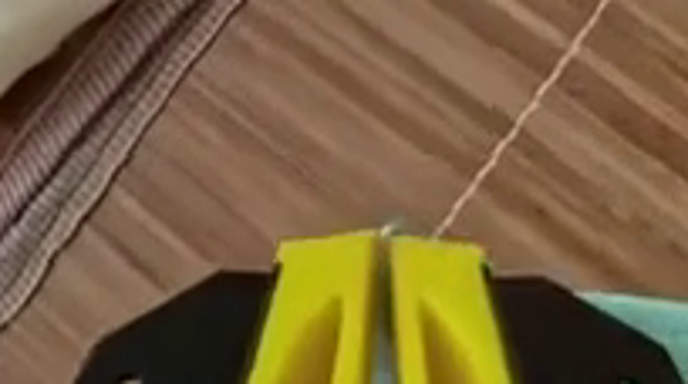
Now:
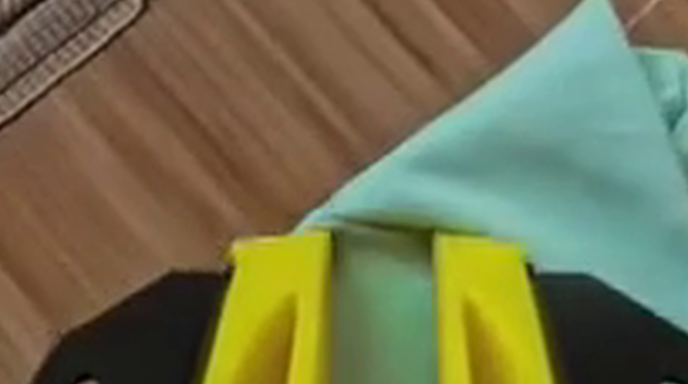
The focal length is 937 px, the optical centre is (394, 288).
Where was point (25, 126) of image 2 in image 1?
out of view
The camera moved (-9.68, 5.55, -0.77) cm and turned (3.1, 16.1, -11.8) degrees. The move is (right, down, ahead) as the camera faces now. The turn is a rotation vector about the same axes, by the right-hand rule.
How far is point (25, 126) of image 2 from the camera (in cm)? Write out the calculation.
In image 1: out of view, so can't triangulate
Estimated depth ≈ 17.5 cm
